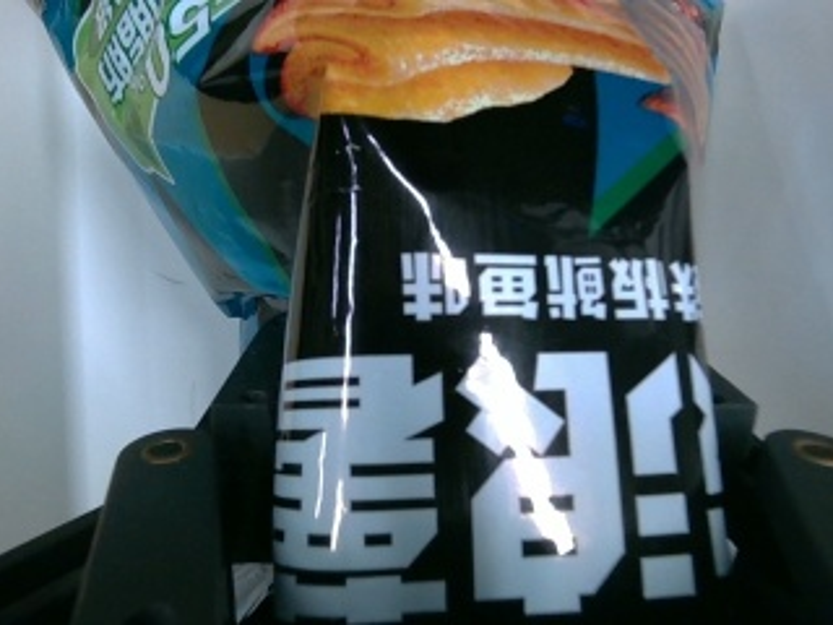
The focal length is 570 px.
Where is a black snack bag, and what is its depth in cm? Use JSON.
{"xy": [501, 467], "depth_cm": 6.0}
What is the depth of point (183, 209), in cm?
9.3
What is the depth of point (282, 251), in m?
0.090
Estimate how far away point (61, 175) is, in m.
0.156
